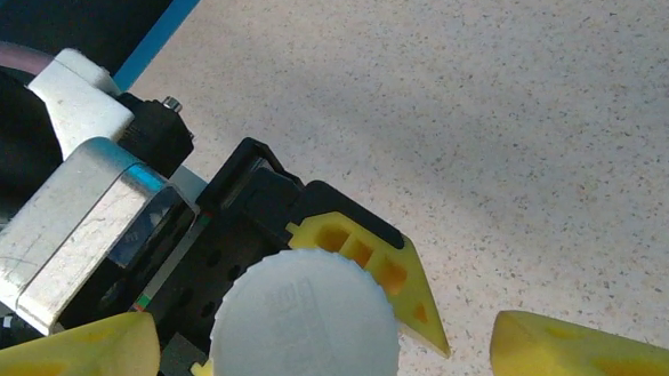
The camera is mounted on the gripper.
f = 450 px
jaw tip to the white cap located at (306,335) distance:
4 mm
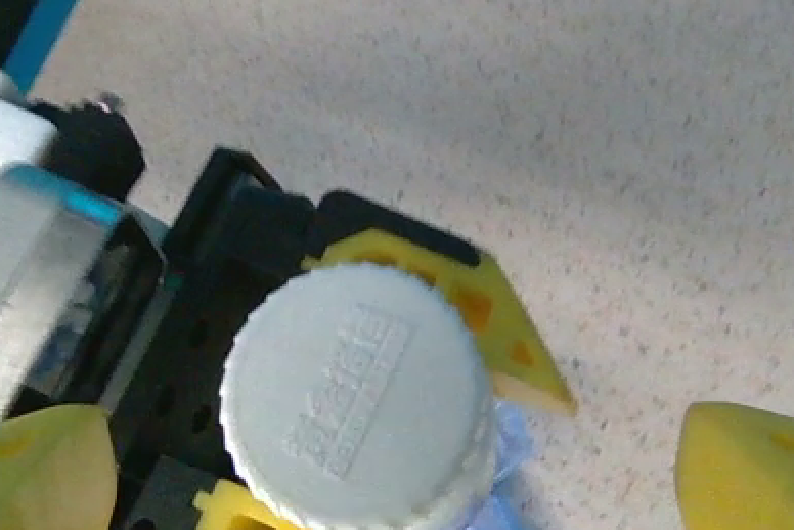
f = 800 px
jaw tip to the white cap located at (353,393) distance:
26 mm
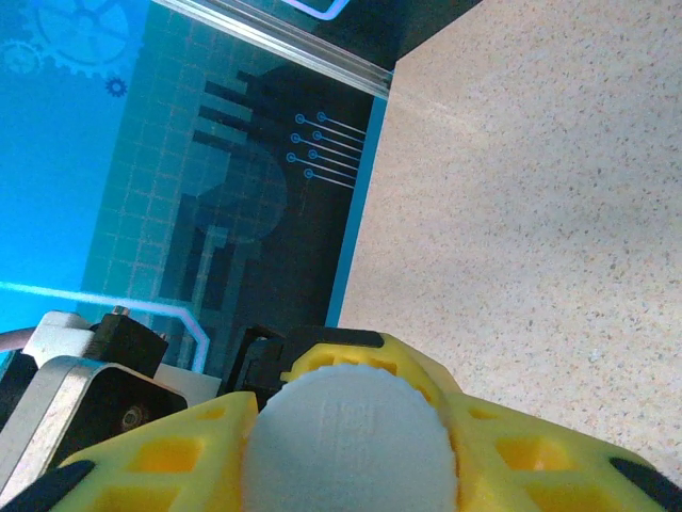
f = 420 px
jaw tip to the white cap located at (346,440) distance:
20 mm
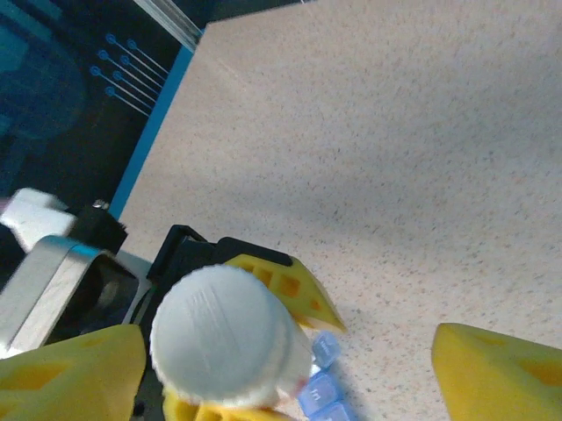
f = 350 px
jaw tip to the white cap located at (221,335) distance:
24 mm
